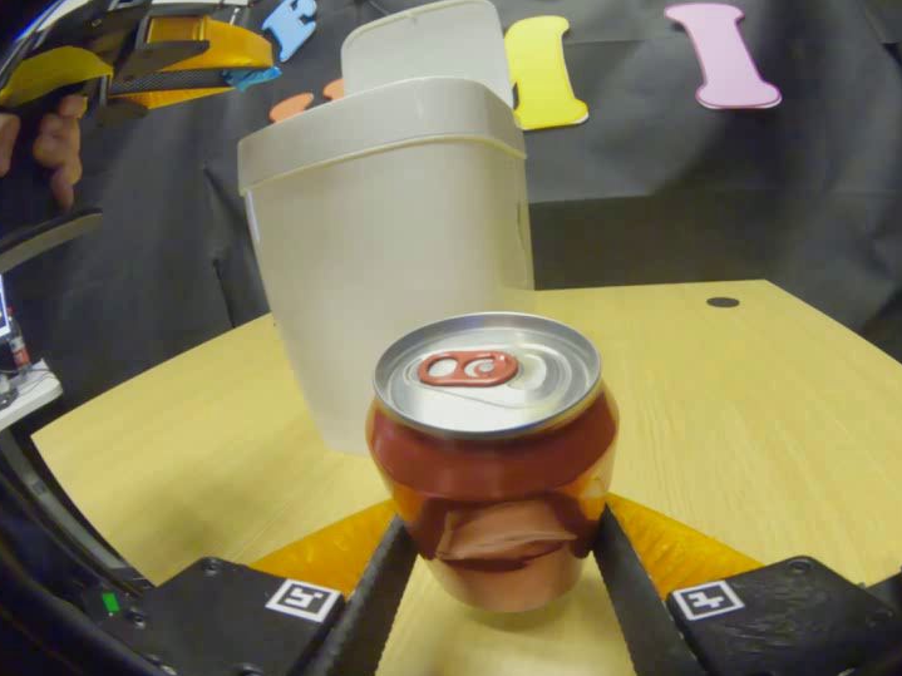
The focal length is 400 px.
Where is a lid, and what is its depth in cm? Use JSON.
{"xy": [489, 374], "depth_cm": 8.9}
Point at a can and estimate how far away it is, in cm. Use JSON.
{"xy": [489, 424], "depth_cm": 7.5}
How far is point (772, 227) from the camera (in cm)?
61.8
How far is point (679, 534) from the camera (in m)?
0.098
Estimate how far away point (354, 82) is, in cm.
35.9
